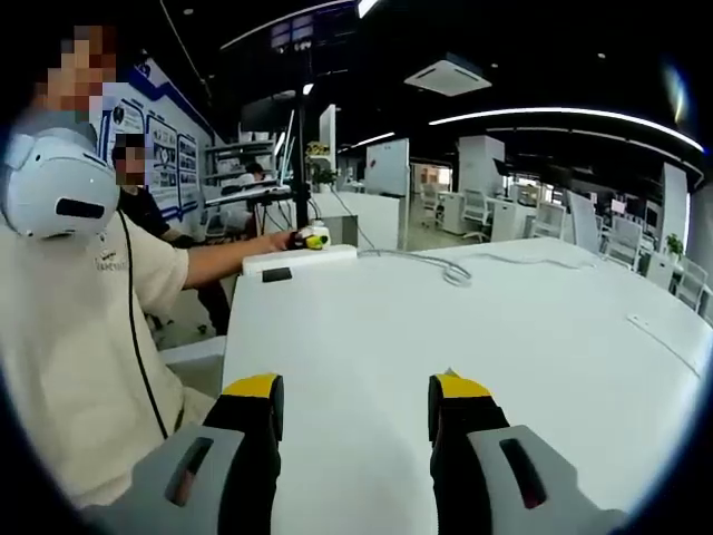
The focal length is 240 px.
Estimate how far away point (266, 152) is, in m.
4.151
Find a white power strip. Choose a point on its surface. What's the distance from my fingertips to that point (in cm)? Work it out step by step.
Where the fingertips would meet: at (375, 366), depth ≈ 12.8 cm
White power strip: at (287, 259), depth ≈ 42.8 cm
Forward = object depth - fingertip depth = 42.8 - 12.8 = 30.0 cm
Right of the fingertips ≈ -13.9 cm
Down from the fingertips ≈ -7.8 cm
Straight-line distance = √(forward² + right² + down²) = √(30.0² + (-13.9)² + (-7.8)²) = 34.0 cm
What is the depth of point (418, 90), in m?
3.229
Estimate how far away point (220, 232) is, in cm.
216.7
